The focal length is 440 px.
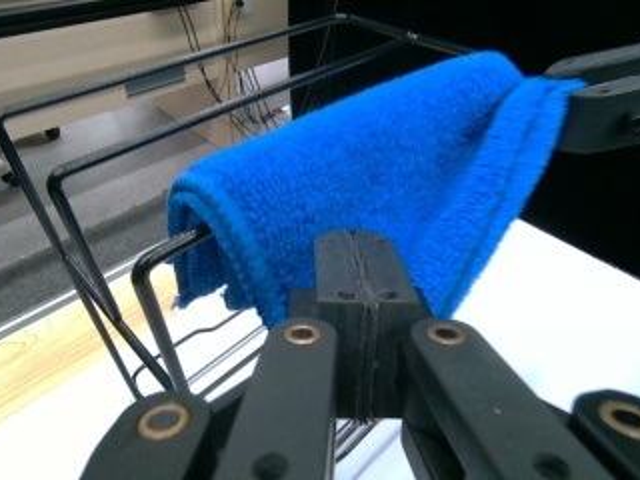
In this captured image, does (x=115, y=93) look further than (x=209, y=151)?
No

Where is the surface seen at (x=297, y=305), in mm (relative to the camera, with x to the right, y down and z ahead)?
(-5, 13, 88)

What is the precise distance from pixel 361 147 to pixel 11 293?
1381 mm

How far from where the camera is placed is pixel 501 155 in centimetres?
15.2

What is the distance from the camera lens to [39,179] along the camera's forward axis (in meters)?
1.560

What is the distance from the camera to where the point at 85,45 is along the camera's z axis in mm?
1180

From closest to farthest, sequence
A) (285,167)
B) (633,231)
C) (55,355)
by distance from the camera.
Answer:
(285,167), (55,355), (633,231)

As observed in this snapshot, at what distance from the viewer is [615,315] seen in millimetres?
448

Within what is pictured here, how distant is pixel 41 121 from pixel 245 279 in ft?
4.512

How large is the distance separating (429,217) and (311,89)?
1377 mm

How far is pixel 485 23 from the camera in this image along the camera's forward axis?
1.090 m

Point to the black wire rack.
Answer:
[23,181]

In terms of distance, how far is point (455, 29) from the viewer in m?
1.150

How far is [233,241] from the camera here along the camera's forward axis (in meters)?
0.114

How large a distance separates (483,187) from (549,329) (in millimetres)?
344

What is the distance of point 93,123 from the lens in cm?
188.1

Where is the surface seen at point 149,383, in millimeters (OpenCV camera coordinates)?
(-143, 120, 357)

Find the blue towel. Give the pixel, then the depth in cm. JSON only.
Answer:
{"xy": [361, 151], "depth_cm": 13.9}

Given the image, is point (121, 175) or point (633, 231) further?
point (121, 175)
